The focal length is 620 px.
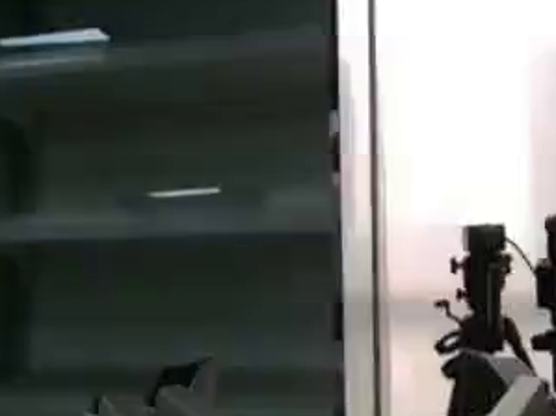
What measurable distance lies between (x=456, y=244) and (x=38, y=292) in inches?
42.51

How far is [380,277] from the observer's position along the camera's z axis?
150.4 cm

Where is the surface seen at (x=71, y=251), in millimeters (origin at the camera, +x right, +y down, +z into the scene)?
(-524, 114, 1620)

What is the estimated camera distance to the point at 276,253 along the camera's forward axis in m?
1.47

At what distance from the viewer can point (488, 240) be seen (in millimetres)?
1053

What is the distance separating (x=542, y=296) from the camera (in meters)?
1.09

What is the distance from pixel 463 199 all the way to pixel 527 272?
23.8cm

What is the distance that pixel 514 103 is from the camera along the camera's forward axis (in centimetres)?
154.4

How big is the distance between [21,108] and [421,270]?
1.06 m

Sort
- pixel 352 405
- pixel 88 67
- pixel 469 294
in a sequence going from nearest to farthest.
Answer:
1. pixel 352 405
2. pixel 469 294
3. pixel 88 67

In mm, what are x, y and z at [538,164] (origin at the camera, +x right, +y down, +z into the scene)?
(660, -110, 1516)

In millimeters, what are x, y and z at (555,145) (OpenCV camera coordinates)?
(701, -157, 1512)

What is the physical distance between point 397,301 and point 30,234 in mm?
844

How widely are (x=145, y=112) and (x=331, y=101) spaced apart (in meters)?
0.78

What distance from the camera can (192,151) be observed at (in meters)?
1.60

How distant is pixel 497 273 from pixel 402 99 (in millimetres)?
714

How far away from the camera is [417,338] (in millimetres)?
1480

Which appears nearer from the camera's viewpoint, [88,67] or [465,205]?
[88,67]

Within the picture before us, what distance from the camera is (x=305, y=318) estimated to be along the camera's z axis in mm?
1436

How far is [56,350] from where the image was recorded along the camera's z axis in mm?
1598

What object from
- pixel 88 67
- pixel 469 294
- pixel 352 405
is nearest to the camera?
pixel 352 405

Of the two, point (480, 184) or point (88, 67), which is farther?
point (480, 184)

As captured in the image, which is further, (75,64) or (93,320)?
(93,320)
